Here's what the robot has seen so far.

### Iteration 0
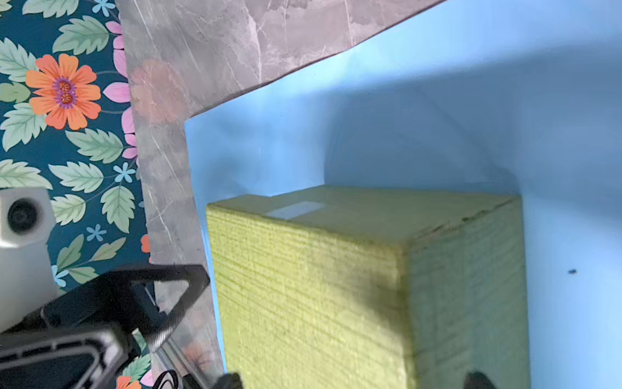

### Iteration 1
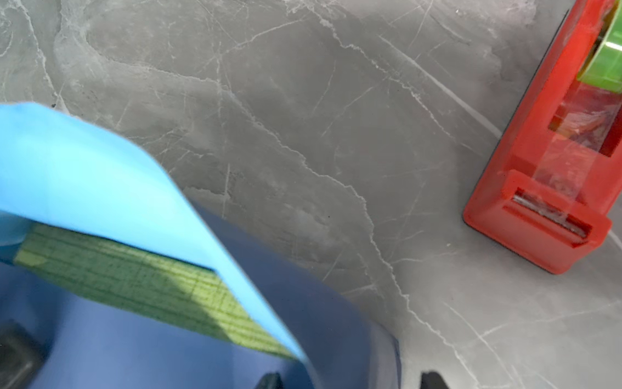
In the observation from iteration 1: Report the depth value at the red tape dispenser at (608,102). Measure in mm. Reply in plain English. The depth is 155mm.
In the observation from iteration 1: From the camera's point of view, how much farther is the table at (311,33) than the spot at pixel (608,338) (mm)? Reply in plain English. The table at (311,33) sits 93mm further back.
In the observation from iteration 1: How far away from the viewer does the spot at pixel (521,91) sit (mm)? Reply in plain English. The camera is 224mm from the spot at pixel (521,91).
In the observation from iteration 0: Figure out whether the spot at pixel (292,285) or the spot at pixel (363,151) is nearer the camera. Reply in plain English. the spot at pixel (292,285)
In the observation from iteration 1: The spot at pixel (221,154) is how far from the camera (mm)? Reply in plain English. Roughly 276mm.
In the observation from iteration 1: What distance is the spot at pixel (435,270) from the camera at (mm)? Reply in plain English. Approximately 216mm.
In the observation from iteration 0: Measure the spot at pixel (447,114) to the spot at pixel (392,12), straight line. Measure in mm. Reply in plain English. Approximately 55mm.
